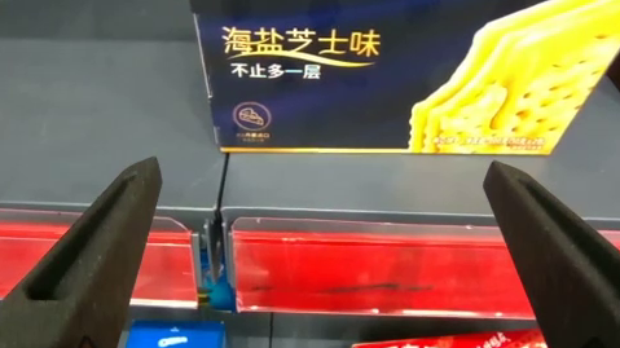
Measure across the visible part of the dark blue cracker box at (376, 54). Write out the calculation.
Real span ≈ 16.3 cm
Edges: (201, 54), (616, 54)
Span in pixels = 616 - 201 = 415 px
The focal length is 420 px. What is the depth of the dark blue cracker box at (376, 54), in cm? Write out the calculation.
Distance = focal length × real span / span in pixels = 420 × 16.3 / 415 = 16.5 cm
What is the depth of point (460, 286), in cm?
18.9
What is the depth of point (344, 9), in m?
0.15
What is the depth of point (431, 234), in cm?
18.0
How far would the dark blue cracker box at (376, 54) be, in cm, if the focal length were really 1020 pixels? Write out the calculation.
Distance = focal length × real span / span in pixels = 1020 × 16.3 / 415 = 40.1 cm
